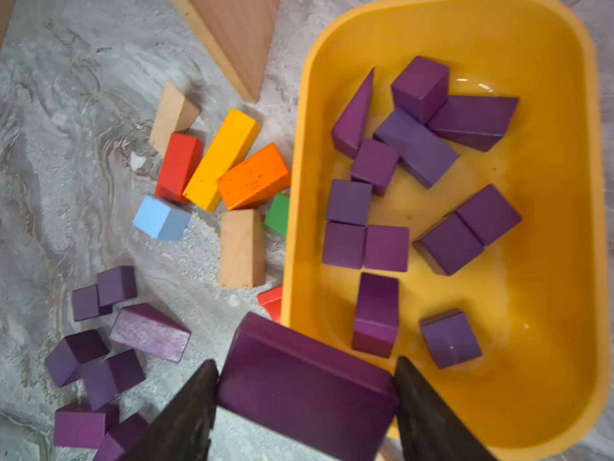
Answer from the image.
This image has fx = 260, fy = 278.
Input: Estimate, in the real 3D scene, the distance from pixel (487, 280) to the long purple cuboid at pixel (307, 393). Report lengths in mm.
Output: roughly 173 mm
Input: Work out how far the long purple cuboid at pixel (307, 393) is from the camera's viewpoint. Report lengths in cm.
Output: roughly 8.7 cm
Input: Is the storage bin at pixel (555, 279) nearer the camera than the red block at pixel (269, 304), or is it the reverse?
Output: the storage bin
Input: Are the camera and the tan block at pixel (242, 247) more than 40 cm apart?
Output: no
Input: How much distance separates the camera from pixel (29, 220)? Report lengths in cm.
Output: roughly 29.3 cm
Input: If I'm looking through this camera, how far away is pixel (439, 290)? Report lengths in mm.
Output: roughly 201 mm
